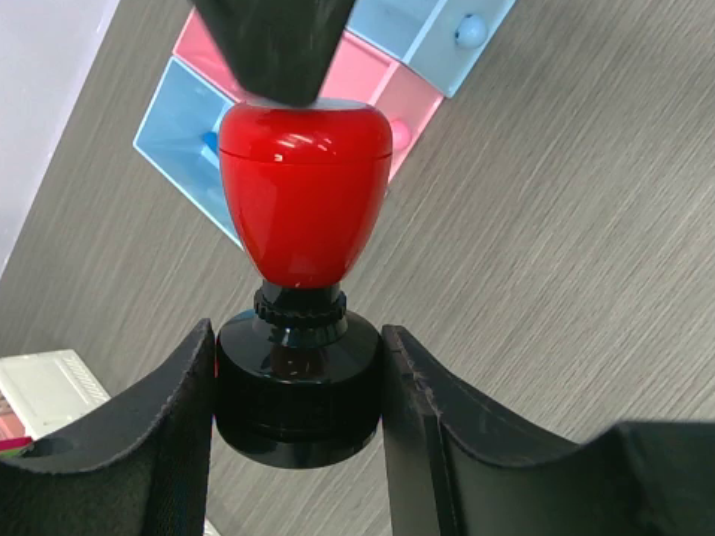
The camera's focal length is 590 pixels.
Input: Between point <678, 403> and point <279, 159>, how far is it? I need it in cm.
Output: Roughly 30.8 centimeters.
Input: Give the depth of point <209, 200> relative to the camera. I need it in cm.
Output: Roughly 41.4 centimeters.
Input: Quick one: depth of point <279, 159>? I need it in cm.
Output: Roughly 10.4 centimeters.
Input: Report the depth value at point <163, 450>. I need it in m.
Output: Roughly 0.084 meters.
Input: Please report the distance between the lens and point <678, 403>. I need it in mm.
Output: Roughly 330 millimeters.
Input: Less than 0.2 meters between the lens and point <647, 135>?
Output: No.
